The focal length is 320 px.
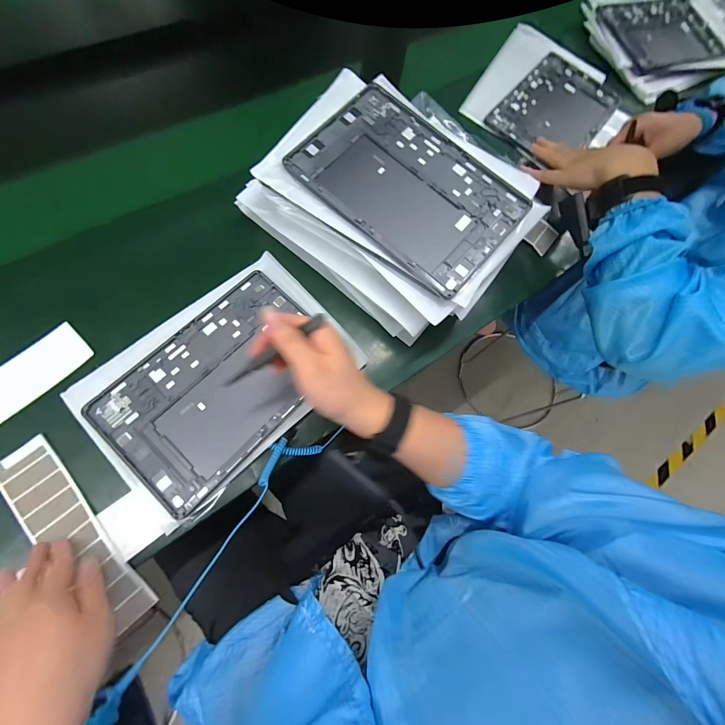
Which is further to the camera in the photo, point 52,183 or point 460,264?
point 52,183

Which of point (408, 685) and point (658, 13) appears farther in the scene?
point (658, 13)

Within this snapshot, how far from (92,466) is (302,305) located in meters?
0.287

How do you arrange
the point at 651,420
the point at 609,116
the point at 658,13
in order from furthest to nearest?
the point at 651,420, the point at 658,13, the point at 609,116

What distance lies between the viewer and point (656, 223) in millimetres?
359

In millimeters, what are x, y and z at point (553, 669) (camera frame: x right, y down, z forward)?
(93, 150, 157)

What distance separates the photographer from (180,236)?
446 mm

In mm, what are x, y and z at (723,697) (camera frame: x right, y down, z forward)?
(124, 115, 110)

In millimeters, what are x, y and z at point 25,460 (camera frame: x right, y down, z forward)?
(-358, 105, 341)

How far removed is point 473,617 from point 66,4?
1.283 metres

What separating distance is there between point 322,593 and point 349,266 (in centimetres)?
35.3

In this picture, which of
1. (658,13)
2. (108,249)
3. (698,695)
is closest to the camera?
(698,695)

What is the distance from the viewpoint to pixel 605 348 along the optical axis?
15.95 inches

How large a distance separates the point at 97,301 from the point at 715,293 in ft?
2.303

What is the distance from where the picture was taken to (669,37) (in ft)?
2.189

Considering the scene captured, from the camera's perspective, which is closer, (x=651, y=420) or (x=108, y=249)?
(x=108, y=249)

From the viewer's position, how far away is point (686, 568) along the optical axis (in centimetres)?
15.9

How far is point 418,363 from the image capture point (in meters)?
0.429

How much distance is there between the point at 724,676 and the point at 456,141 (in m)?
0.478

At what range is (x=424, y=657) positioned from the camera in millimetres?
196

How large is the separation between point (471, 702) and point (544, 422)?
1.241m

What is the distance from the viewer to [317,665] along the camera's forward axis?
251mm

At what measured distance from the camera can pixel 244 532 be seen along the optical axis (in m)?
0.489
